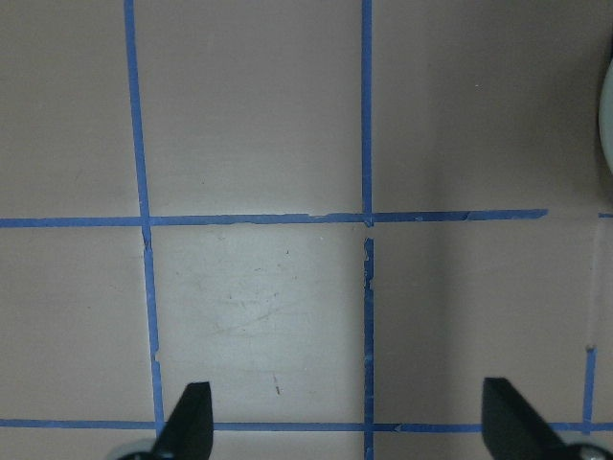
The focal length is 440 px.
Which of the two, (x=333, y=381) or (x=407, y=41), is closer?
(x=407, y=41)

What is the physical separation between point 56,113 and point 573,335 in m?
0.595

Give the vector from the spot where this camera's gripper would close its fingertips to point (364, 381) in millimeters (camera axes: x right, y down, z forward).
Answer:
(49, 109, 332)

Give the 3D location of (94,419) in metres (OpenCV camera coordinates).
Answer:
(-0.248, 0.217, 0.513)

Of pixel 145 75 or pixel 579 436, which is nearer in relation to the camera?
pixel 145 75

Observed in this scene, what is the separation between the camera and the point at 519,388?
48.6 centimetres

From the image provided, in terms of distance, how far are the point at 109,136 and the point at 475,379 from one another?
471 millimetres

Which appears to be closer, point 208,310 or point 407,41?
point 407,41

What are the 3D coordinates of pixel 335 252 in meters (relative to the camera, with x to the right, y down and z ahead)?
(0.028, 0.022, 0.472)

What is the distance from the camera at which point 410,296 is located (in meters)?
0.476

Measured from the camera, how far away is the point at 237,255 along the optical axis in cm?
47.7

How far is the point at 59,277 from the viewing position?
48.9cm

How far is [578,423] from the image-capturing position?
48.9cm

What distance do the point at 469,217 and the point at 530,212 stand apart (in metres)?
0.061

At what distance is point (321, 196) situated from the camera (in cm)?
46.4

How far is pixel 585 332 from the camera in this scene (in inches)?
18.64

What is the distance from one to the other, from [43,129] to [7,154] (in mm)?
50

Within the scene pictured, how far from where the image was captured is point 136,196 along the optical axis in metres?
0.472

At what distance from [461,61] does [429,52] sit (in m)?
0.033

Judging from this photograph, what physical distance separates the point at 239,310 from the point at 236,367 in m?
0.066

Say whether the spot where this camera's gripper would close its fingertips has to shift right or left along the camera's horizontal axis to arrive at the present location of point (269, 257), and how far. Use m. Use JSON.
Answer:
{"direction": "left", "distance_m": 0.055}

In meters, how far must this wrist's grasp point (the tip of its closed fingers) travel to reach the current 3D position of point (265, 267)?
0.323

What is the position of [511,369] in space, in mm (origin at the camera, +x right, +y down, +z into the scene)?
(221, 150, 483)

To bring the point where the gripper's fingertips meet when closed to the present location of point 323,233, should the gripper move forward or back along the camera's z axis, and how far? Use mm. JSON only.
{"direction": "forward", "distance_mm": 309}

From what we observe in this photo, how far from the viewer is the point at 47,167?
0.472m
